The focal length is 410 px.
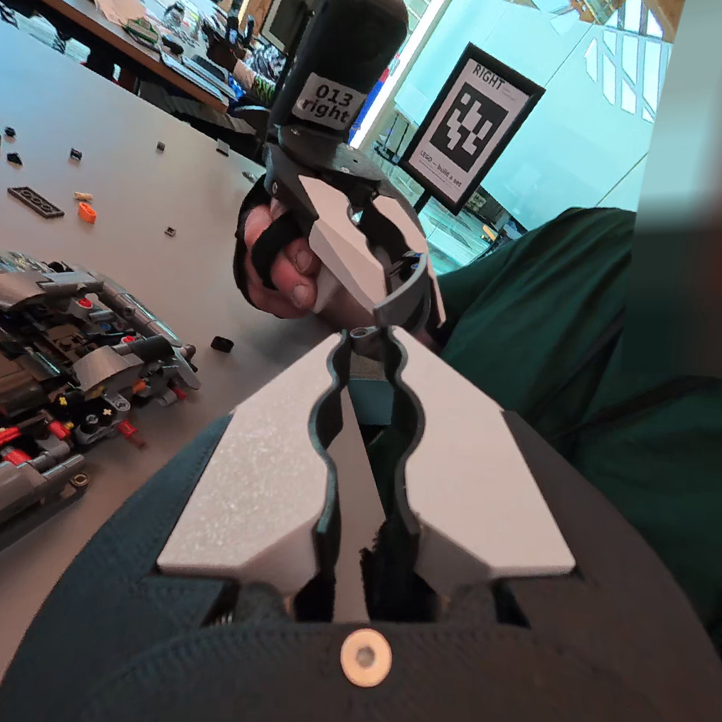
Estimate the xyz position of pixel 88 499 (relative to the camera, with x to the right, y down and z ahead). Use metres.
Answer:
(-0.129, 0.067, 0.195)

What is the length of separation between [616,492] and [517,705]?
0.34m

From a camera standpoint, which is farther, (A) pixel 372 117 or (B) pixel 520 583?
(A) pixel 372 117

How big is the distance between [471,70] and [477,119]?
11.5cm

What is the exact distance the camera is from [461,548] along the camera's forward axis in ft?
0.21

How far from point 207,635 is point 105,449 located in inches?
7.99

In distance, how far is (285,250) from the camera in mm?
235

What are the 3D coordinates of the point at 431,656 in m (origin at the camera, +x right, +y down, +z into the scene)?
(0.009, 0.036, 0.048)

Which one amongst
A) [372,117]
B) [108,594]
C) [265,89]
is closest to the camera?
[108,594]

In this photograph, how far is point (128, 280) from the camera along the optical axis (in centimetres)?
31.7

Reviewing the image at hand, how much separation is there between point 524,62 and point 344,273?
3.68 metres

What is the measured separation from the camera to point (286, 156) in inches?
9.48

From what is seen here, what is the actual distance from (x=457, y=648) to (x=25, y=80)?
62.2 centimetres

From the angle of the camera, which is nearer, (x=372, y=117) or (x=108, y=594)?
(x=108, y=594)

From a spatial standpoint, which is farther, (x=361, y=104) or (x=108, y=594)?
(x=361, y=104)

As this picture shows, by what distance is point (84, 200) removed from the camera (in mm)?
356

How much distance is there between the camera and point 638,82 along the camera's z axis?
8.784 ft

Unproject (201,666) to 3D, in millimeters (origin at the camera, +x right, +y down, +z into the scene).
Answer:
(-19, 36, 47)

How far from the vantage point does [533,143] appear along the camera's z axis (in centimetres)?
289.8

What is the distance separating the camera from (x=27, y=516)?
167 millimetres

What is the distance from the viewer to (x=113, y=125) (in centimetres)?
48.5

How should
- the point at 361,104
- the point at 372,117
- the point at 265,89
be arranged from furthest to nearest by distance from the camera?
the point at 372,117
the point at 265,89
the point at 361,104

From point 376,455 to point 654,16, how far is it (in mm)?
4412
